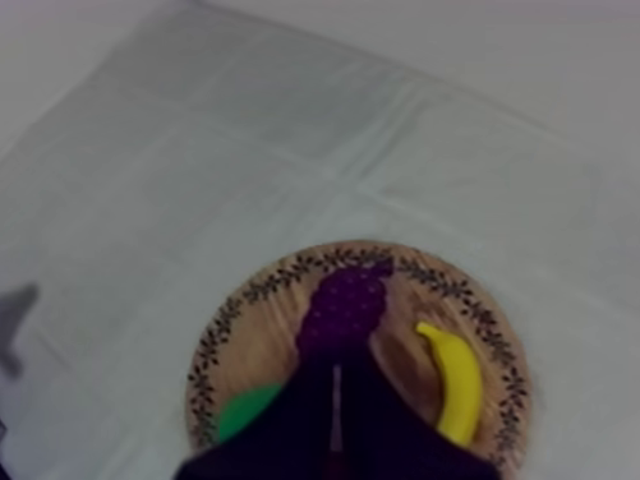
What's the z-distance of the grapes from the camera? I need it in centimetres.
43.1 centimeters
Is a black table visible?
Nope
